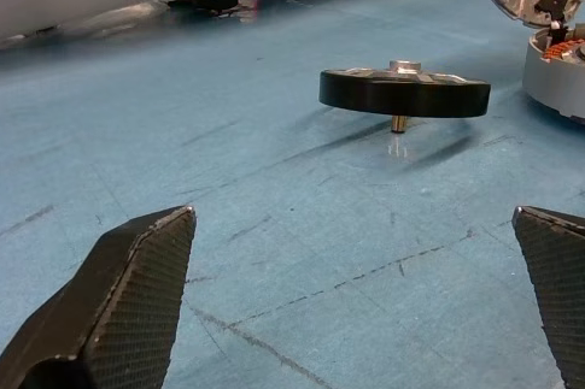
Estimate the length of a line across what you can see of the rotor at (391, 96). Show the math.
Physical size ≈ 8.0 cm
Edges: (319, 96), (489, 96)
Size in pixels = 489 - 319 = 170 px
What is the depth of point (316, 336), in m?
0.139
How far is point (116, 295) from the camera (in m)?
0.069
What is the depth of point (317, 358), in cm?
13.3
